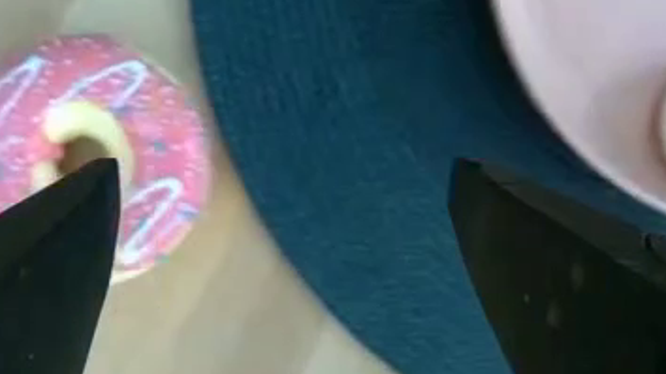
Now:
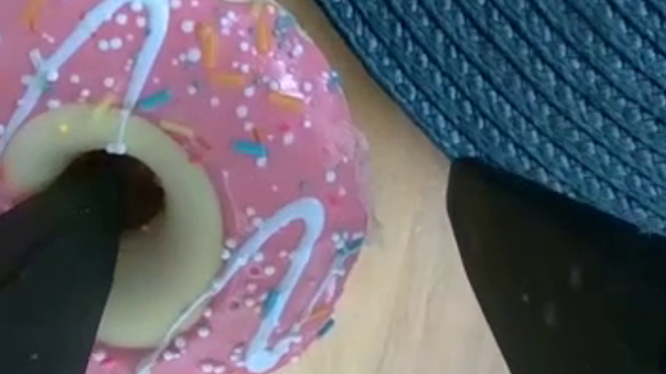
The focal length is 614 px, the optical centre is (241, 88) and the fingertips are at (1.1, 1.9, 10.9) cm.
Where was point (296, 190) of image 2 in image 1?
[170, 172]
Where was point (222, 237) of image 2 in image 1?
[132, 183]
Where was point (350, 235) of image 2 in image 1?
[191, 208]
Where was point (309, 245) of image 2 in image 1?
[169, 201]
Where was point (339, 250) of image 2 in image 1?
[182, 212]
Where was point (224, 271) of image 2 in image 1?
[128, 200]
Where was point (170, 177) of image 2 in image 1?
[119, 149]
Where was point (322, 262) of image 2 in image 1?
[172, 213]
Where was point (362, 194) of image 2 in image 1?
[202, 192]
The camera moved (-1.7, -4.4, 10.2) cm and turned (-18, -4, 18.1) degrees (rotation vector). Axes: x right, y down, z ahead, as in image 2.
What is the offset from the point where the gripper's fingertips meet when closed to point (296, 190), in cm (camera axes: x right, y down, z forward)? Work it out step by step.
Same point in image 1: (170, 172)
Lens distortion: small
With the camera's turn undone = (170, 172) rotated by (18, 4, -18.1) degrees = (212, -8)
Parallax in y = -8 - 190 = -198 px
Pixels from centre = -8 - 88 = -96 px
Depth = (focal length · move down - pixels from centre · move ahead) / parallax = (614 · (-4.4) - (-96) · 10.2) / (-198) = (-2701.6 - (-979.2)) / (-198) = -1722.4 / (-198) = 8.7 cm
Right of the camera = (x - centre x) · depth / focal length = (296 - 241) · 8.7 / 614 = 0.8 cm
Down from the camera = (y - centre y) · depth / focal length = (190 - 88) · 8.7 / 614 = 1.4 cm
Offset = (right, down, depth) - fingertips = (0.8, 1.4, 8.7) - (1.1, 1.9, 10.9) = (-0.3, -0.5, -2.2) cm
If I closed now, would that point be between the fingertips? maybe
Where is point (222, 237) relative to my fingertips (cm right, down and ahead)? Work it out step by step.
Same point in image 1: (132, 183)
Lens distortion: small
With the camera's turn undone = (132, 183) rotated by (18, 4, -18.1) degrees = (180, 14)
Parallax in y = 14 - 237 = -223 px
Pixels from centre = 14 - 88 = -74 px
Depth = (focal length · move down - pixels from centre · move ahead) / parallax = (614 · (-4.4) - (-74) · 10.2) / (-223) = (-2701.6 - (-754.8)) / (-223) = -1946.8 / (-223) = 8.7 cm
Right of the camera = (x - centre x) · depth / focal length = (222 - 241) · 8.7 / 614 = -0.3 cm
Down from the camera = (y - centre y) · depth / focal length = (237 - 88) · 8.7 / 614 = 2.1 cm
Offset = (right, down, depth) - fingertips = (-0.3, 2.1, 8.7) - (1.1, 1.9, 10.9) = (-1.4, 0.2, -2.2) cm
If I closed now, would that point be between the fingertips? yes
